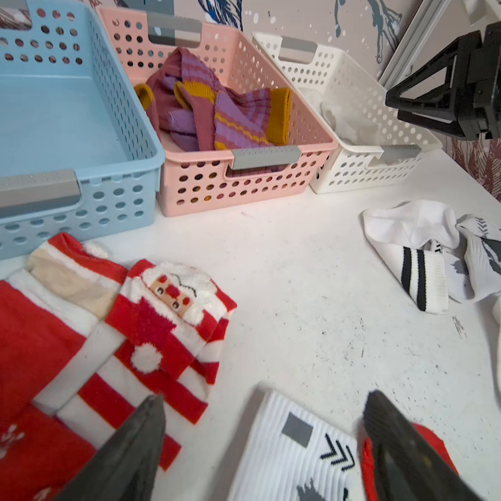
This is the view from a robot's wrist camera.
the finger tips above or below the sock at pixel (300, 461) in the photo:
above
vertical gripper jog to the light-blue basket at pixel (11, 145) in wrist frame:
up by 43 mm
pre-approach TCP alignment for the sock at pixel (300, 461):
right by 28 mm, down by 129 mm
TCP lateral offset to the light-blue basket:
left by 258 mm
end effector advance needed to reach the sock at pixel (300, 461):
49 mm
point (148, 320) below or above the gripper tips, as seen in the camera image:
above
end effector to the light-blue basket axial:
241 mm
